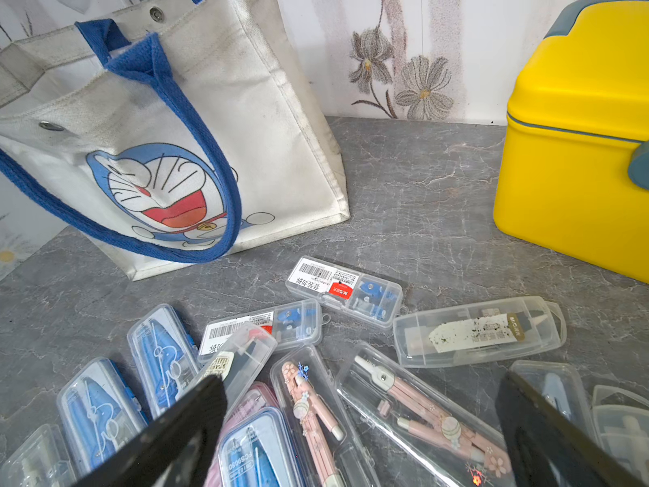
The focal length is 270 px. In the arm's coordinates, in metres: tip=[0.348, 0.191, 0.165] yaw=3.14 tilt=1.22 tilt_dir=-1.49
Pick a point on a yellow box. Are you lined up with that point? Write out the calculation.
Yellow box: pixel (619, 178)
Spot straight below the gripper: (404, 455)
Error right in the image ≈ 0.170 m
Error up in the image ≈ 0.124 m
Image right, in the arm's axes = (cos(yaw), sin(yaw)) = (cos(3.14), sin(3.14)) = (-1.000, 0.002)
Image up, in the arm's axes = (-sin(yaw), cos(yaw)) = (-0.002, -1.000)
Move = error right × image right + error up × image up = 0.170 × (-1.000, 0.002) + 0.124 × (-0.002, -1.000) = (-0.170, -0.124) m
Goal = tip + move = (0.348, 0.191) + (-0.170, -0.124) = (0.178, 0.067) m
Distance to move = √((-0.170)² + (-0.124)²) = 0.210 m
Lined up (within 0.02 m)? 0.210 ≥ 0.02, so no
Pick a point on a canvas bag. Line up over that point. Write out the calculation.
Canvas bag: pixel (170, 143)
Spot straight below the gripper: (404, 455)
Error right in the image ≈ -0.147 m
Error up in the image ≈ 0.171 m
Image right, in the arm's axes = (cos(yaw), sin(yaw)) = (cos(3.14), sin(3.14)) = (-1.000, 0.002)
Image up, in the arm's axes = (-sin(yaw), cos(yaw)) = (-0.002, -1.000)
Move = error right × image right + error up × image up = -0.147 × (-1.000, 0.002) + 0.171 × (-0.002, -1.000) = (0.147, -0.171) m
Goal = tip + move = (0.348, 0.191) + (0.147, -0.171) = (0.495, 0.020) m
Distance to move = √(0.147² + (-0.171)²) = 0.225 m
Lined up to begin with (within 0.02 m)? 0.225 ≥ 0.02, so no
